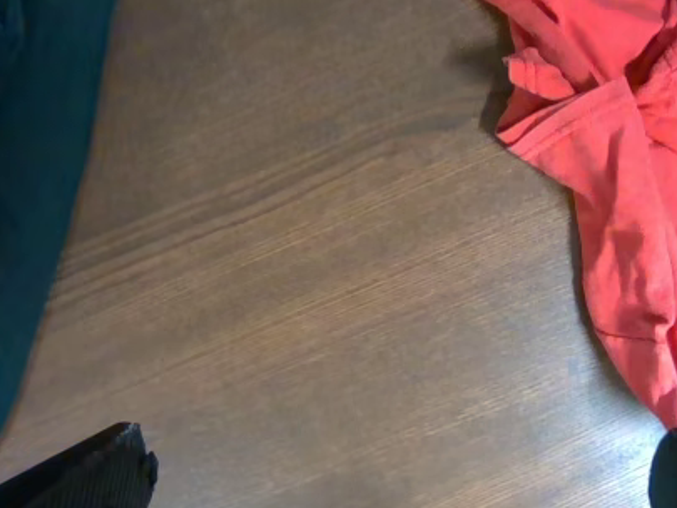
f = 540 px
1. distance camera the surface at (393, 351)
I need it in cm.
Around 36.3 centimeters.
2. i need the depth for the surface at (82, 224)
I need it in cm.
Around 40.0 centimeters.
3. Estimate the camera's range to the surface at (4, 259). I need it in cm.
Around 39.7 centimeters.
4. Distance of the surface at (669, 87) from the lens? I need it in cm.
Around 29.3 centimeters.
5. What is the distance between the camera and the surface at (363, 35)? I need it in cm.
Around 36.3 centimeters.
